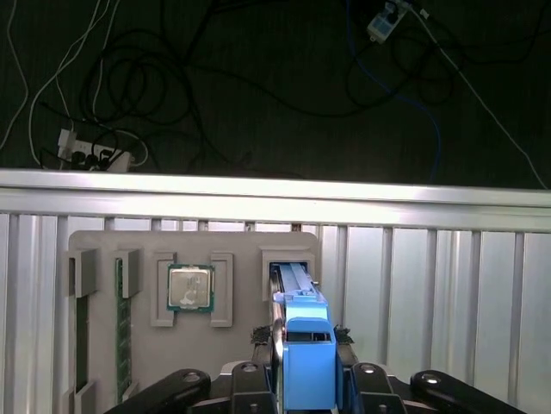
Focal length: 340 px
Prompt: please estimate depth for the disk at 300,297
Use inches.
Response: 6.2 inches

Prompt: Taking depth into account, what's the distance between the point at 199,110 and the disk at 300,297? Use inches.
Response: 41.6 inches

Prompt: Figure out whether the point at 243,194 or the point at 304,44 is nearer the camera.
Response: the point at 243,194

